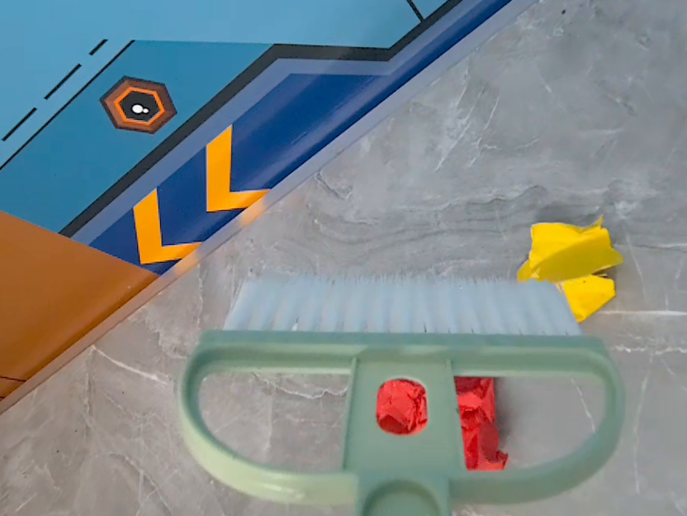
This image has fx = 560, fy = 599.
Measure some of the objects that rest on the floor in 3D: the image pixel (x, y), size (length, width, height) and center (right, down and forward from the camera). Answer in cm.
yellow crumpled paper: [570, 257], [4.8, 4.4, 1.5], [12.2, 0.2, 28.9] cm

